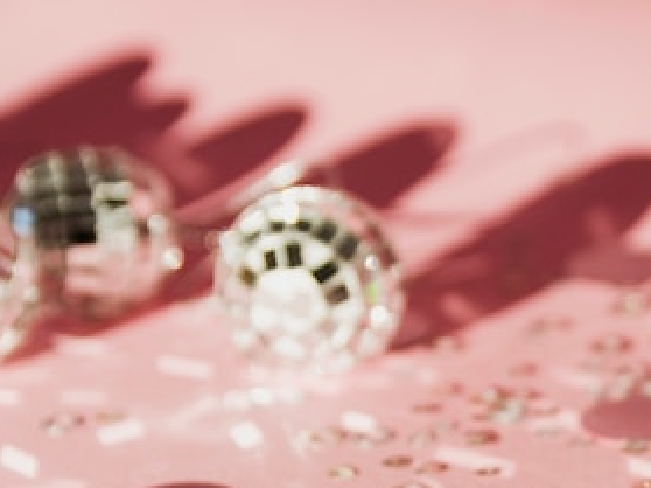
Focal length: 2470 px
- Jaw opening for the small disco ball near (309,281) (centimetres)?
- 3.0 centimetres
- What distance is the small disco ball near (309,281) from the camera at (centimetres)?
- 38.8 centimetres
